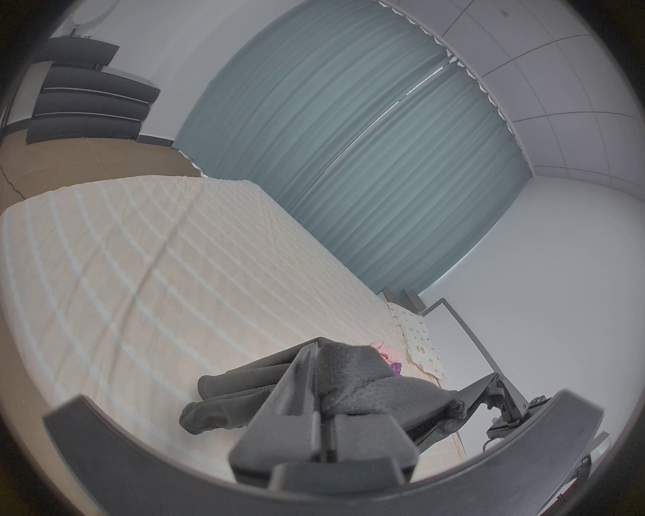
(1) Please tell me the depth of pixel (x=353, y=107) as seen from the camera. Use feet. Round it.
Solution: 4 ft.
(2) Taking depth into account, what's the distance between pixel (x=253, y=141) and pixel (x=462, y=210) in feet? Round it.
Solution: 7 ft.
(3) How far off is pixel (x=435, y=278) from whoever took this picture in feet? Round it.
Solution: 6 ft.
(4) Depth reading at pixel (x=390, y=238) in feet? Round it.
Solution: 5 ft.
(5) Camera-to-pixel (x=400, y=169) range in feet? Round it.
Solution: 5 ft.
